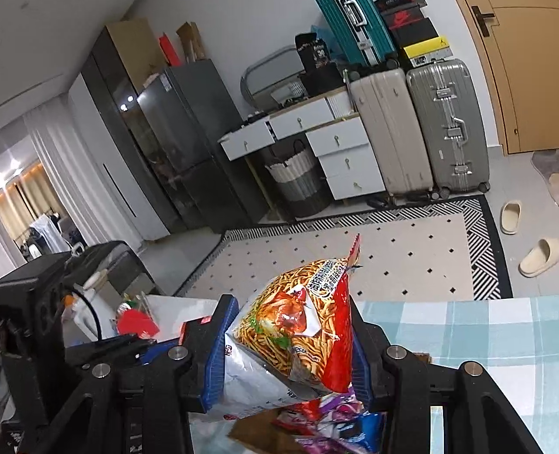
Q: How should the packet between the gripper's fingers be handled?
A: Grip it gently so that the thin wrapper doesn't burst and the contents aren't crushed.
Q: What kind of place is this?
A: It is a room in a home, with a checked cloth in front and a patterned rug, drawers and suitcases behind.
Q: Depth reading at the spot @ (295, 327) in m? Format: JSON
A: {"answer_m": 0.08}
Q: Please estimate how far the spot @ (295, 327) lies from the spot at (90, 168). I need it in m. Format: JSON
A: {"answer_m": 3.99}
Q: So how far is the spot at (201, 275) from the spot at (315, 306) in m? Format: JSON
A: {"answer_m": 2.14}
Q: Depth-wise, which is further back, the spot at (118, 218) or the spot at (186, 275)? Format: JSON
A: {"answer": "spot at (118, 218)"}
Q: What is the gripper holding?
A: A shiny, colourful snack packet
